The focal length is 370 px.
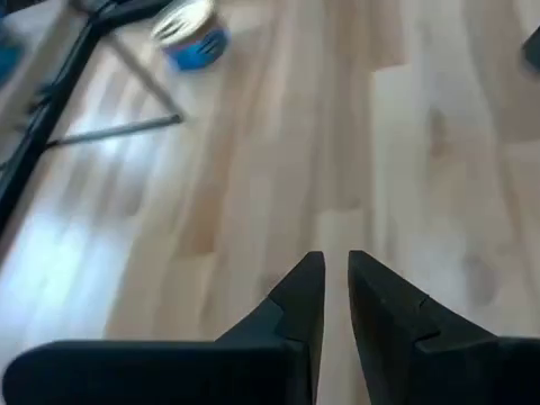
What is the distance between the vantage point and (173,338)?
0.925ft

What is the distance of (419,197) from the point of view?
0.257 m

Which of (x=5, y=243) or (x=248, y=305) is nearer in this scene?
(x=248, y=305)

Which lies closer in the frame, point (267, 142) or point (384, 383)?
point (384, 383)

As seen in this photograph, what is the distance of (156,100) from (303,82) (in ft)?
0.604

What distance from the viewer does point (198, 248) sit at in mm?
314

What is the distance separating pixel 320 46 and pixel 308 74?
0.041 metres

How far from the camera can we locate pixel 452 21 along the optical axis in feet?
1.068

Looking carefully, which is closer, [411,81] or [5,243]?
[411,81]

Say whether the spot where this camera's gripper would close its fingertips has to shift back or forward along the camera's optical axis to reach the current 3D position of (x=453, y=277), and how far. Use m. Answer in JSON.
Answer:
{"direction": "forward", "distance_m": 0.113}

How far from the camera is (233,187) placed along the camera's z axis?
332 millimetres

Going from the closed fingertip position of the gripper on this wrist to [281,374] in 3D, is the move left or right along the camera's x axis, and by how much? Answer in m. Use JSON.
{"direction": "left", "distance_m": 0.020}

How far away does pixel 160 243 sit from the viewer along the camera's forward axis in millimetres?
334

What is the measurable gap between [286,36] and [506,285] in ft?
1.106

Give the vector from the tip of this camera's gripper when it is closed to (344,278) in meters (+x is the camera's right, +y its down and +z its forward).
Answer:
(0.031, 0.033, 0.143)

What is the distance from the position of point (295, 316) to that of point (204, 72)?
41.8 cm

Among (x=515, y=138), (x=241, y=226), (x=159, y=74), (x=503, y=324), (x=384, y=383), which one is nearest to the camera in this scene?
(x=384, y=383)

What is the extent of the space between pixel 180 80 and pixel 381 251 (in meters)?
0.325

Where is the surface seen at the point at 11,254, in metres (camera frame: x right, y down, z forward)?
(-0.269, 0.055, 0.407)

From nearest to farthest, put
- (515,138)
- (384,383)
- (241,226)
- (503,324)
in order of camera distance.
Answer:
(384,383)
(503,324)
(515,138)
(241,226)

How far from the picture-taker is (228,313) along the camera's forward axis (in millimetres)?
273

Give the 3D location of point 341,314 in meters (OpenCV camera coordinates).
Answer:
(0.048, 0.075, 0.239)

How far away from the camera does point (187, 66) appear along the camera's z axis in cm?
44.1

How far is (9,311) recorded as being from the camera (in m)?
0.366

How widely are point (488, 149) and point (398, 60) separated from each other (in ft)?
0.417

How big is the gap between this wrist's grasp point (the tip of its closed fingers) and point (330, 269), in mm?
154

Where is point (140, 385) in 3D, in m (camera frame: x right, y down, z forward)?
(-0.013, 0.018, 0.037)
